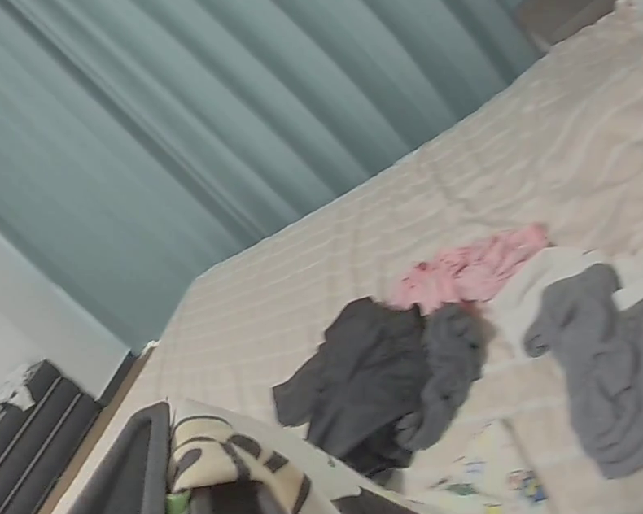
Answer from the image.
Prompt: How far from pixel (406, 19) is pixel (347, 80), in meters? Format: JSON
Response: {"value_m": 0.297}

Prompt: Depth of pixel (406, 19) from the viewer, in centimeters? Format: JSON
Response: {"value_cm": 131.6}

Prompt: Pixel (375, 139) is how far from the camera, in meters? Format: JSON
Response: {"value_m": 1.612}

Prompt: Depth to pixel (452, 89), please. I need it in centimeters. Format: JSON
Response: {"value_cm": 146.0}

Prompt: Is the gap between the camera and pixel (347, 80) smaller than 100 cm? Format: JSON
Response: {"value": false}

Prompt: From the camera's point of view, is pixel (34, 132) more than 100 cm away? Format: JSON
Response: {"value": true}

